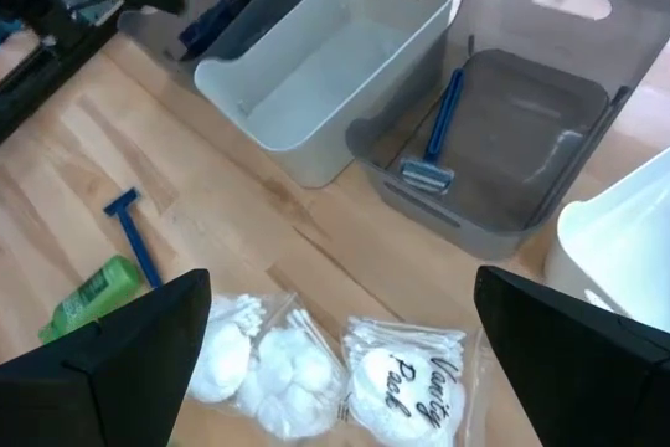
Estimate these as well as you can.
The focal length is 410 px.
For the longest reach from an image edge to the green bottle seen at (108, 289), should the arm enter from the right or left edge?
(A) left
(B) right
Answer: (B) right
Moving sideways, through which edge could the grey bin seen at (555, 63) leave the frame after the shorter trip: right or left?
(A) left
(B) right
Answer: (B) right
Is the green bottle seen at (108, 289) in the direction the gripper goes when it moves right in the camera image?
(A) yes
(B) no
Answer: (B) no
